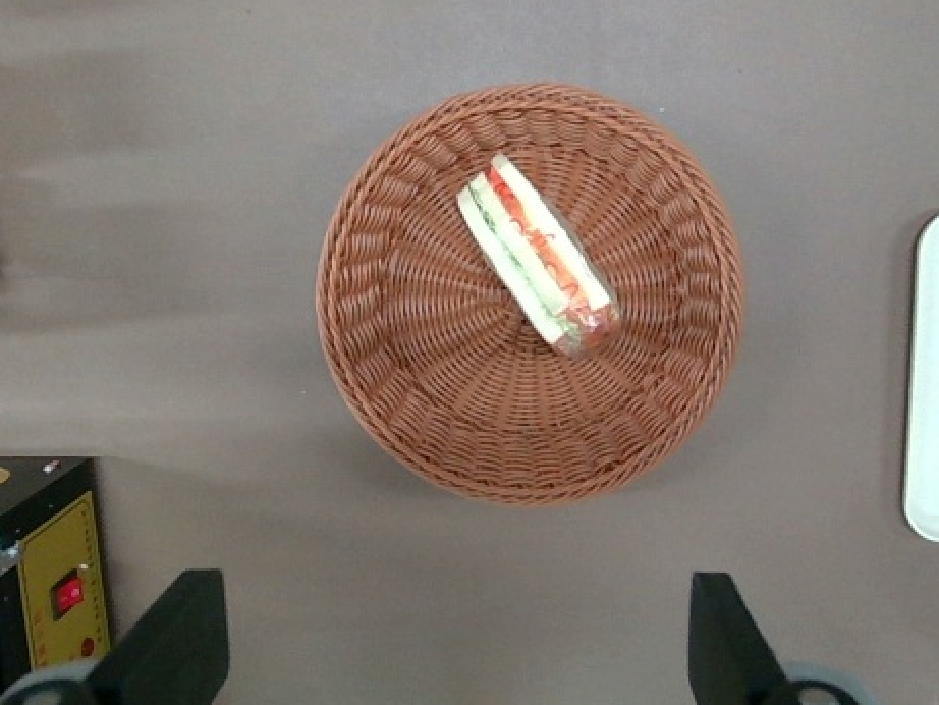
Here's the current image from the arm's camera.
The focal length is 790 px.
> In this gripper-camera shot, is the basket near <396, 343> positioned within 750mm of the fingertips, measured point to point?
Yep
> Is the straight-line separation between the sandwich and the gripper's fingertips at most 180mm?
Nope
